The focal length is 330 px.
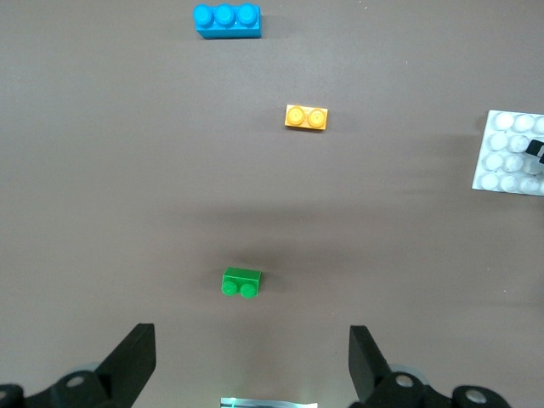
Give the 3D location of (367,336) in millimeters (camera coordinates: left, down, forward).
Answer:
(-41, 56, 144)

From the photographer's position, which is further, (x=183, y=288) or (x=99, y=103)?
(x=183, y=288)

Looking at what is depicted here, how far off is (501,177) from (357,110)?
26.0 centimetres

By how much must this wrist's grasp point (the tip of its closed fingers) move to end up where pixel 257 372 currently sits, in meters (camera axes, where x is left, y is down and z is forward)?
(0.025, 0.266, 0.488)

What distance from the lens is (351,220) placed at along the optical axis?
57.1 centimetres

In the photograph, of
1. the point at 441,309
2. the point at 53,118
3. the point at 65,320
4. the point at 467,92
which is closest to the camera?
the point at 467,92

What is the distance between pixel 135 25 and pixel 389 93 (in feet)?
1.369

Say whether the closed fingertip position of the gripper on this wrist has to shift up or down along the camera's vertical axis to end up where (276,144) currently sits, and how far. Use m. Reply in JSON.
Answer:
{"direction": "up", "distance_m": 0.168}

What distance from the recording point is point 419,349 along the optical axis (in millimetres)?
622

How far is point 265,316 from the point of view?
0.623m

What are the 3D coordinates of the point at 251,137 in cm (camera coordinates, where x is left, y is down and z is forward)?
(3.9, -11.7, 54.9)

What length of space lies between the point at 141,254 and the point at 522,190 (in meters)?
0.663

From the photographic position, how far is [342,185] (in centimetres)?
55.9

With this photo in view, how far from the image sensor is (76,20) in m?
0.520

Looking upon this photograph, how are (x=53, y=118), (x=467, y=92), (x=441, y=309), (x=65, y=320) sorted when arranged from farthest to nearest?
1. (x=65, y=320)
2. (x=441, y=309)
3. (x=53, y=118)
4. (x=467, y=92)

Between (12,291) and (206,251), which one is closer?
(206,251)

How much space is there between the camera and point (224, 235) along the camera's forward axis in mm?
590

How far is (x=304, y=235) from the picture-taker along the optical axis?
1.910 feet

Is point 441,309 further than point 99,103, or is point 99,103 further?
point 441,309

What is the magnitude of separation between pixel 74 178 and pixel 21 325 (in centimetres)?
33.4

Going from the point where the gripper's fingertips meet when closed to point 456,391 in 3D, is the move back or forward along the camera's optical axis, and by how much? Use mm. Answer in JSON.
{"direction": "back", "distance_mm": 63}

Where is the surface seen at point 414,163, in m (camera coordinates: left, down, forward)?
(-0.232, -0.073, 0.545)

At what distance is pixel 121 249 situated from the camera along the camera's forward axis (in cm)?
60.7

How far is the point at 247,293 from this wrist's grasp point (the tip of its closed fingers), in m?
0.396

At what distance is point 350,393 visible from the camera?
652 millimetres

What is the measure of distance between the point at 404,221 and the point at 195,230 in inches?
14.40

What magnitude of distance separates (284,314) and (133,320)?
0.296m
